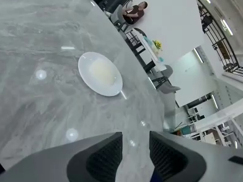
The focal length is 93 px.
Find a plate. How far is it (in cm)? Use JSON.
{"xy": [101, 72], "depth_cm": 27.7}
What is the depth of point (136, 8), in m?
2.240
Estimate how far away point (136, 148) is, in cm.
23.0
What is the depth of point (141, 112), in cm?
34.3
